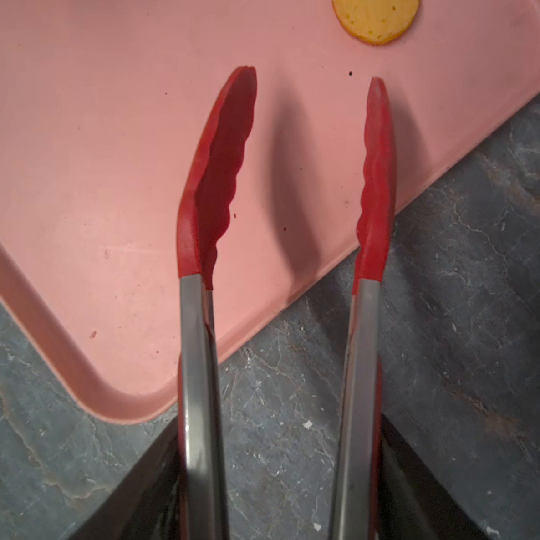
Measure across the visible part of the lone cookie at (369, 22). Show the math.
Real size ≈ 3.5 cm
Opposite edges: (340, 22), (412, 22)
Size in the image = 412 - 340 = 72 px
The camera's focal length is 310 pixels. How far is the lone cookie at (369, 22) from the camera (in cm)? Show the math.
Distance = focal length * real size / size in the image = 310 * 3.5 / 72 = 15.1 cm
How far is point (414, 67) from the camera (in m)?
0.157
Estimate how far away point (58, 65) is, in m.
0.161
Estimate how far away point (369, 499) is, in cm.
6.9
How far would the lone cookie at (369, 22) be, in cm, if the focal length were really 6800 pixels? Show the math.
Distance = focal length * real size / size in the image = 6800 * 3.5 / 72 = 330.6 cm
